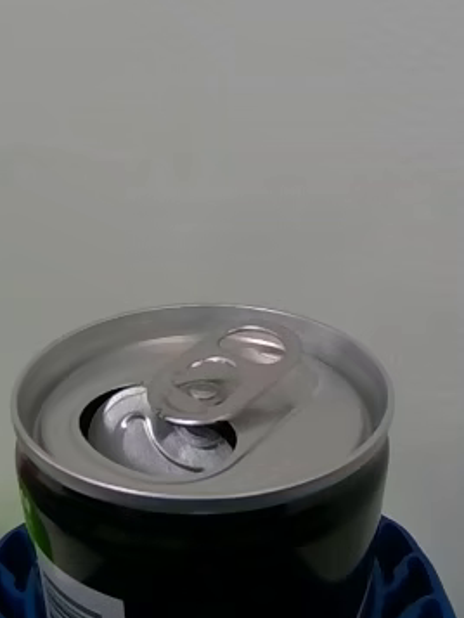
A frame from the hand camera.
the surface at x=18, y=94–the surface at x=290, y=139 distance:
4 in
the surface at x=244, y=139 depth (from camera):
9 in
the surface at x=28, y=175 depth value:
11 in
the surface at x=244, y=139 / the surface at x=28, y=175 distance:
4 in
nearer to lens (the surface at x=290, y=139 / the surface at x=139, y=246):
the surface at x=290, y=139
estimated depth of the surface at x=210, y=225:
10 in
